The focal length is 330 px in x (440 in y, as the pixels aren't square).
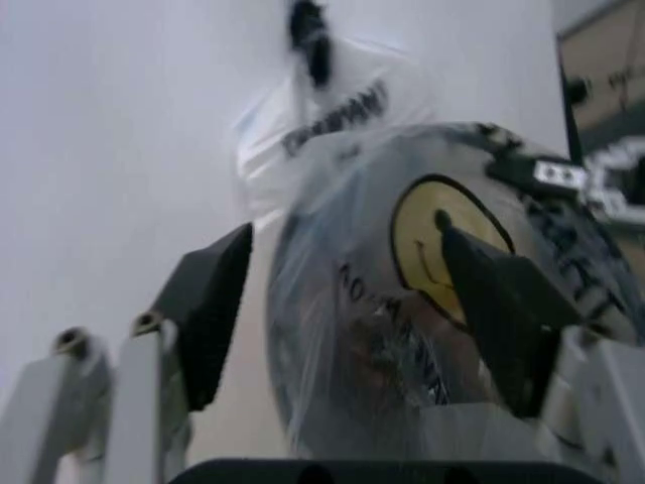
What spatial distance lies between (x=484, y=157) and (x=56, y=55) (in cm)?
46.2

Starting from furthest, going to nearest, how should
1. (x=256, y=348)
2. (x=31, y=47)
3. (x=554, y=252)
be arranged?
(x=256, y=348) > (x=31, y=47) > (x=554, y=252)

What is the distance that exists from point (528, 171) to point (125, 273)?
1.508ft

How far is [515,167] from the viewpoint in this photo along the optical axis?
10.10 inches

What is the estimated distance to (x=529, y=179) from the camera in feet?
0.83

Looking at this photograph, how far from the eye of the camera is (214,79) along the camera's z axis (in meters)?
0.43

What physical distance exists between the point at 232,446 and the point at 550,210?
48.4 centimetres

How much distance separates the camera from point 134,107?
403mm

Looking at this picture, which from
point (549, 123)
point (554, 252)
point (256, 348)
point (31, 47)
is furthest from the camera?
point (549, 123)

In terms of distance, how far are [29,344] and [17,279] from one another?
0.207ft

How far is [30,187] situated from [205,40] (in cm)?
24.5

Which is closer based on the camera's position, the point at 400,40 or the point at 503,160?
the point at 503,160

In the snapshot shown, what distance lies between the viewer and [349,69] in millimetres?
469

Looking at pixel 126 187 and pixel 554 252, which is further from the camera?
pixel 126 187

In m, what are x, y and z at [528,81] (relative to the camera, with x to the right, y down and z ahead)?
(0.388, -0.231, 0.601)

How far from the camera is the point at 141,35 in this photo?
394mm

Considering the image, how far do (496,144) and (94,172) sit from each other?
44.3 cm

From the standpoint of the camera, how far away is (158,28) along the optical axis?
1.309 feet

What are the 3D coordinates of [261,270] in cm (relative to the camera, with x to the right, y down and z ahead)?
(-8.6, 2.7, 47.9)

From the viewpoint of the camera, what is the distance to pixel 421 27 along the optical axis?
0.52m

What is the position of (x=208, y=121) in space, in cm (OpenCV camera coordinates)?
(-15.0, -12.5, 43.3)

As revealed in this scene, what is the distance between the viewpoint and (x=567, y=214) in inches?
9.67

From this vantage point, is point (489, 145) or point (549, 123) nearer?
point (489, 145)
